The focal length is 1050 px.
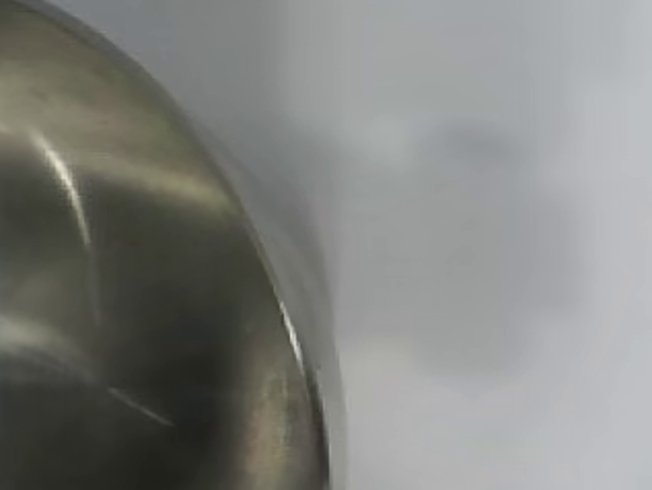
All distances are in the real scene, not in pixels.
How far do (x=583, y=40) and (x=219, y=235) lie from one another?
98 mm

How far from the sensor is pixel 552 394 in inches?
10.02

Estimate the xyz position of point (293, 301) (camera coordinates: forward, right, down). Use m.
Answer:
(0.184, -0.006, 0.010)

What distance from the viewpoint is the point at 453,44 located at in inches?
10.43

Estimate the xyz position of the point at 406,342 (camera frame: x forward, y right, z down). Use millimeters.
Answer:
(265, 20, 25)

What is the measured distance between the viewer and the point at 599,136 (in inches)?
10.00

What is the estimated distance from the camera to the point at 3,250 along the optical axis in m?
0.282

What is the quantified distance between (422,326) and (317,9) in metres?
0.085

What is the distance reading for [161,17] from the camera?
0.288m

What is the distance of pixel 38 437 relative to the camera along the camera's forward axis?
28.1cm

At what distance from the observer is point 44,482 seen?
27.9cm

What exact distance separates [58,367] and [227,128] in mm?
79

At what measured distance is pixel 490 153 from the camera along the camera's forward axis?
0.261 m

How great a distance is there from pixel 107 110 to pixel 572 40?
11.2 centimetres

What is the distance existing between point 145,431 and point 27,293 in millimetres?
50

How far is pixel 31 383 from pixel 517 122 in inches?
5.69

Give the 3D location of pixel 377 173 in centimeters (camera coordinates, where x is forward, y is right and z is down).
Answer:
(26.9, 1.3, -1.8)

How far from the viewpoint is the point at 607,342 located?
0.251 m
